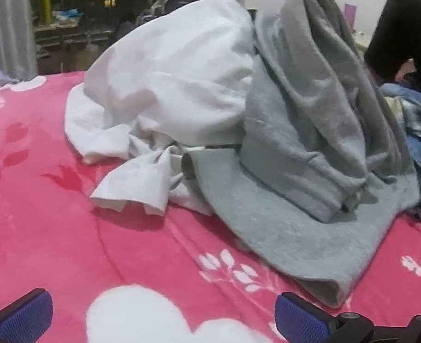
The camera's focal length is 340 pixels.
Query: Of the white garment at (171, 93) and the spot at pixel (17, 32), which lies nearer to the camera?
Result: It's the white garment at (171, 93).
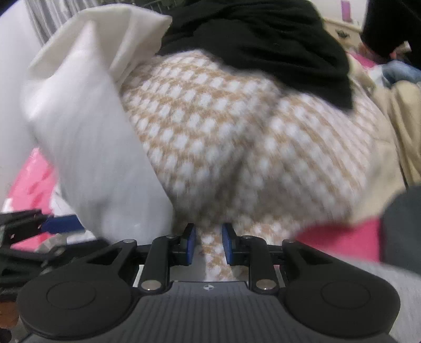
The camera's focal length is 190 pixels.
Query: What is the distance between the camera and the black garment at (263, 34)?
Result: It's about 125 millimetres away.
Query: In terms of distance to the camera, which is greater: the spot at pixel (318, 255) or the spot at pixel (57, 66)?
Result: That's the spot at pixel (57, 66).
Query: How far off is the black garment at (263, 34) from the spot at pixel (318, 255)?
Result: ~161 millimetres
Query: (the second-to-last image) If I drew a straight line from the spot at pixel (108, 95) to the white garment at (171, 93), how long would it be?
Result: Roughly 145 millimetres in a straight line.
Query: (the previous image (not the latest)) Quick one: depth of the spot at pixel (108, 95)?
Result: It's roughly 533 millimetres from the lens.
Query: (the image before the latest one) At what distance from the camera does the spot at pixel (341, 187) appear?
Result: 374 millimetres, roughly.
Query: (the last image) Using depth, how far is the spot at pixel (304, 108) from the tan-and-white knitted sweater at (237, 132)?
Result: Approximately 53 millimetres.
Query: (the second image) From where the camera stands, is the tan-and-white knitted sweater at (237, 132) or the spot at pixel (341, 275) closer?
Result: The spot at pixel (341, 275), I think.
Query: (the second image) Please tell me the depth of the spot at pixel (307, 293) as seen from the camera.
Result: Approximately 48 millimetres.
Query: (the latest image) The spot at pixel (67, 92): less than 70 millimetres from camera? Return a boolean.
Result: False
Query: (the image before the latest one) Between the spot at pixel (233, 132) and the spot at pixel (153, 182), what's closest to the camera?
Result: The closer one is the spot at pixel (153, 182).
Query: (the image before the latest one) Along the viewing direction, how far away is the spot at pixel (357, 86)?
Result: I'd say 385 millimetres.
